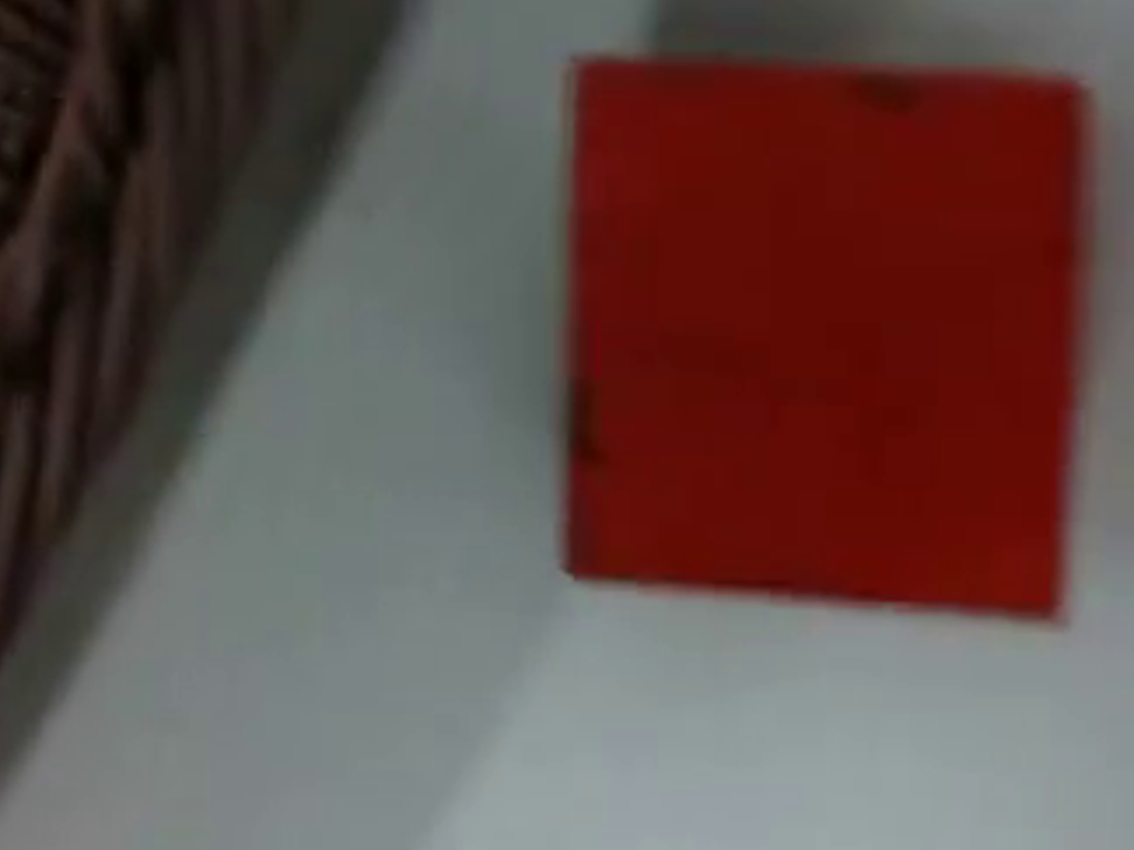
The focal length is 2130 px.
**What's the depth of the red cube in this frame? Round it. Write numbers in words.**
twenty centimetres

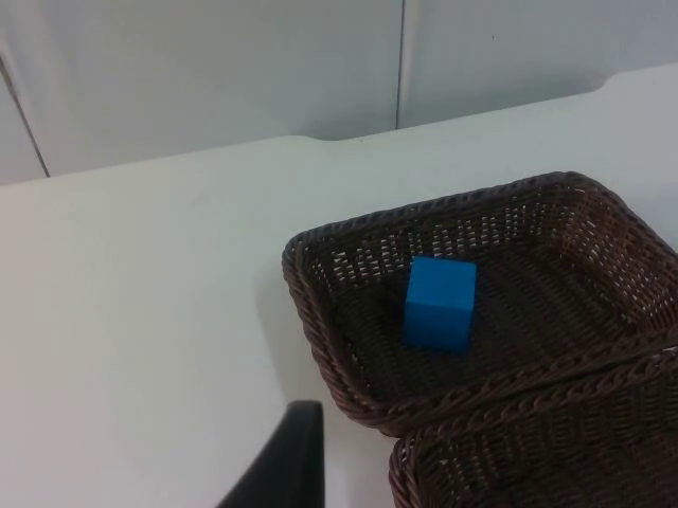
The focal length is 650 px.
**What's the depth of the blue cube in this frame? Round it. Write numbers in words.**
forty-eight centimetres

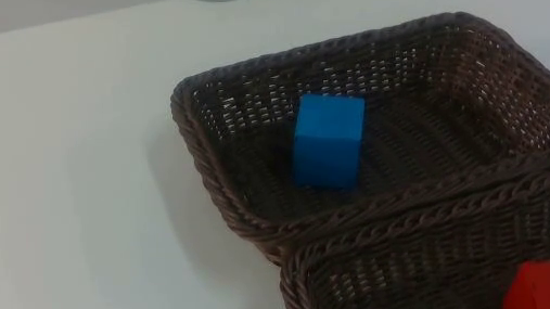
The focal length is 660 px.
**What's the depth of the blue cube in this frame? Round it. Write numbers in words.**
fifty centimetres

